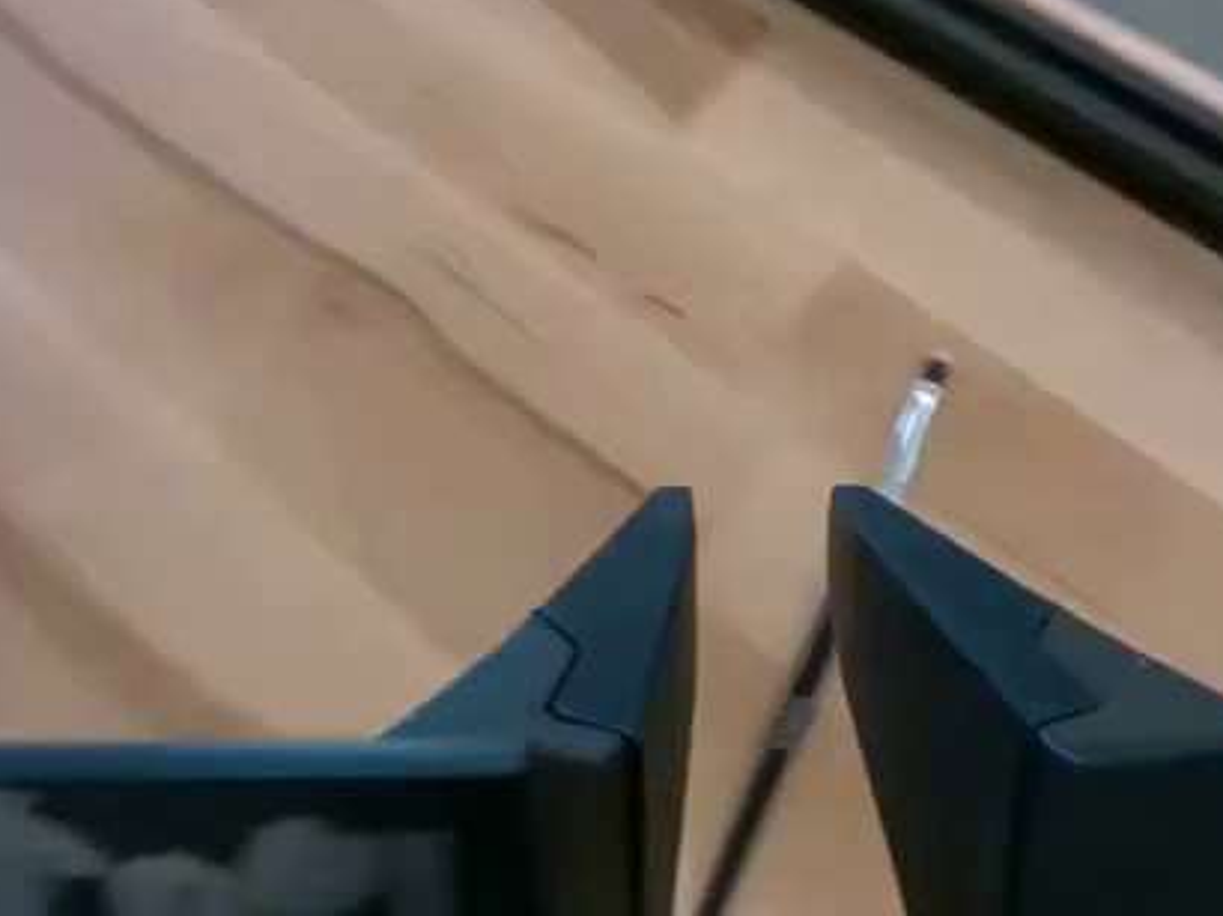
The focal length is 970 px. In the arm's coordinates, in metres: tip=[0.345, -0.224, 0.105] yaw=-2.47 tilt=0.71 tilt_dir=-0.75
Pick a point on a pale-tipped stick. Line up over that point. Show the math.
Pale-tipped stick: at (899, 440)
Going straight down, the gripper lands at: (799, 623)
Error right in the image ≈ 0.024 m
Error up in the image ≈ 0.040 m
Image right, in the arm's axes = (cos(yaw), sin(yaw)) = (cos(-2.47), sin(-2.47)) = (-0.783, -0.622)
Image up, in the arm's axes = (-sin(yaw), cos(yaw)) = (0.622, -0.783)
Move = error right × image right + error up × image up = 0.024 × (-0.783, -0.622) + 0.040 × (0.622, -0.783) = (0.006, -0.046) m
Target = tip + move = (0.345, -0.224) + (0.006, -0.046) = (0.351, -0.270) m
Length of the move = √(0.006² + (-0.046)²) = 0.046 m
Lined up before the move (within 0.02 m)? 0.046 ≥ 0.02, so no
